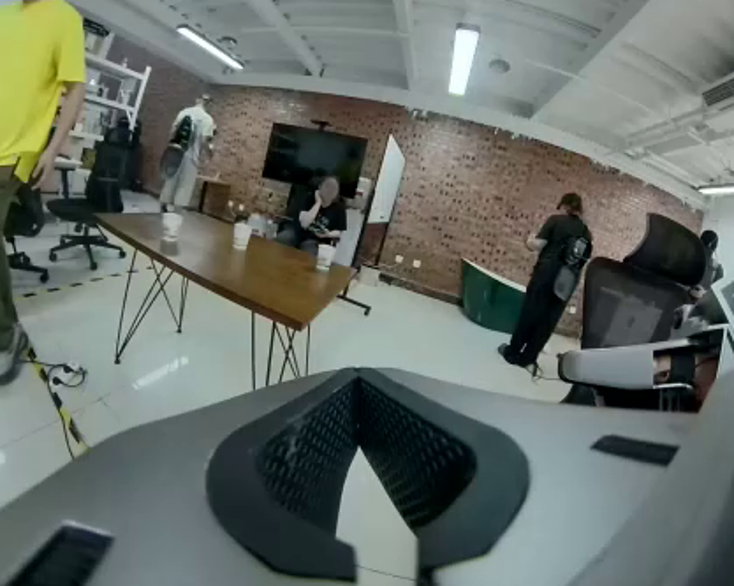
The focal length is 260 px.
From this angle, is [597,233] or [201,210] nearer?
[597,233]

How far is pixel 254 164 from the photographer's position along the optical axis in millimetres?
3645

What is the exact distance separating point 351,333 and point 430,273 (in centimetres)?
183.0

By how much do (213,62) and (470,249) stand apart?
16.742 ft

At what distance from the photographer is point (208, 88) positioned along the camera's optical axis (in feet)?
11.243

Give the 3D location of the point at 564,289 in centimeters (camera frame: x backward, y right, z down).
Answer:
(-194.0, 161.1, 3.7)

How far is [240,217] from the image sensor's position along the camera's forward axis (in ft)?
12.523

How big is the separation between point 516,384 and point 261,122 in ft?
15.506

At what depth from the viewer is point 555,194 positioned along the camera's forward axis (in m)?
3.037

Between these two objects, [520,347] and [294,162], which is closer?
[520,347]

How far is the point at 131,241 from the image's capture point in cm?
70.9

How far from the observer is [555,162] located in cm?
291.9

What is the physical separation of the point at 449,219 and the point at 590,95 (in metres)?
2.325

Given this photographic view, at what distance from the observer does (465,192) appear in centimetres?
324.1

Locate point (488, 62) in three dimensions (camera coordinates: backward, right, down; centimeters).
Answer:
(-211.0, 141.8, -248.1)

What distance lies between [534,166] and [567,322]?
2.294 m

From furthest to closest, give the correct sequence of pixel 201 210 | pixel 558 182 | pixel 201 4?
1. pixel 201 210
2. pixel 558 182
3. pixel 201 4

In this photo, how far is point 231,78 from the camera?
3276mm

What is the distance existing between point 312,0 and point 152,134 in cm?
449.0

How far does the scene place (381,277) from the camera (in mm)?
3734

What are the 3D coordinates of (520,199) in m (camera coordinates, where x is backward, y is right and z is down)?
(-3.140, 2.076, -1.168)

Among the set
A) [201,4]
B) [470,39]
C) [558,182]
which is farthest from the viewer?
[558,182]

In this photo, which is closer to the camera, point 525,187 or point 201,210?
point 525,187
